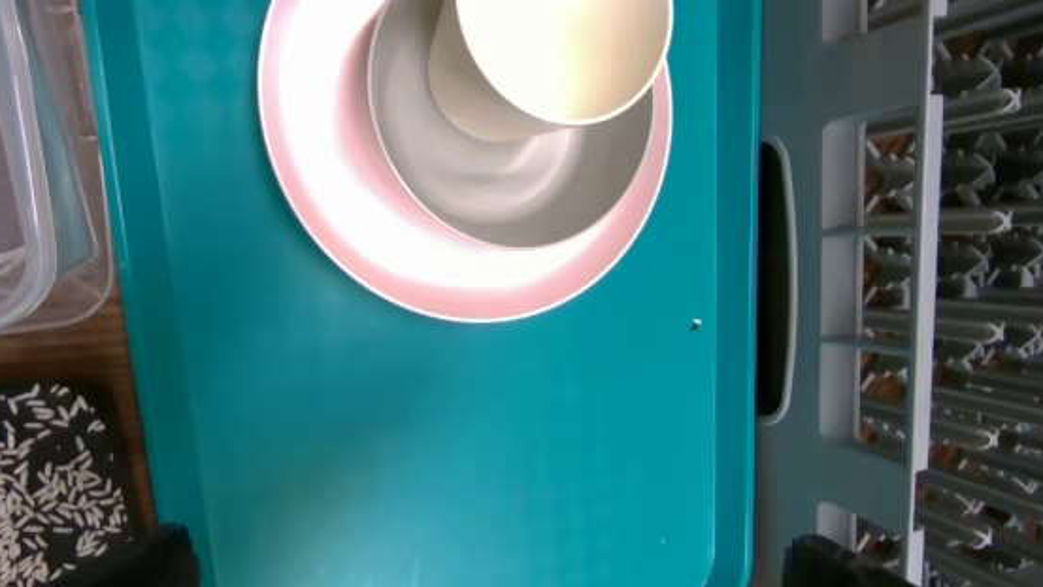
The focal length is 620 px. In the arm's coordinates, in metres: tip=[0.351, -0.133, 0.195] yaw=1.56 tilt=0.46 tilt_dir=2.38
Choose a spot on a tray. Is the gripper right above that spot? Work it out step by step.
Tray: at (455, 489)
Going straight down, the gripper lands at: (350, 360)
Offset right in the image ≈ 0.051 m
Offset up in the image ≈ -0.067 m
Image right, in the arm's axes = (cos(yaw), sin(yaw)) = (cos(1.56), sin(1.56)) = (0.011, 1.000)
Image up, in the arm's axes = (-sin(yaw), cos(yaw)) = (-1.000, 0.011)
Move = offset right × image right + offset up × image up = 0.051 × (0.011, 1.000) + (-0.067) × (-1.000, 0.011) = (0.068, 0.050) m
Target = tip + move = (0.351, -0.133) + (0.068, 0.050) = (0.419, -0.083) m
Length of the move = √(0.068² + 0.050²) = 0.084 m
Lined up (within 0.02 m)? 0.084 ≥ 0.02, so no
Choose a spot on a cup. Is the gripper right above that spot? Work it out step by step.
Cup: at (542, 65)
Going straight down, the gripper lands at: (350, 360)
Offset right in the image ≈ 0.052 m
Offset up in the image ≈ 0.109 m
Image right, in the arm's axes = (cos(yaw), sin(yaw)) = (cos(1.56), sin(1.56)) = (0.011, 1.000)
Image up, in the arm's axes = (-sin(yaw), cos(yaw)) = (-1.000, 0.011)
Move = offset right × image right + offset up × image up = 0.052 × (0.011, 1.000) + 0.109 × (-1.000, 0.011) = (-0.108, 0.053) m
Target = tip + move = (0.351, -0.133) + (-0.108, 0.053) = (0.243, -0.080) m
Length of the move = √((-0.108)² + 0.053²) = 0.120 m
Lined up (within 0.02 m)? 0.120 ≥ 0.02, so no
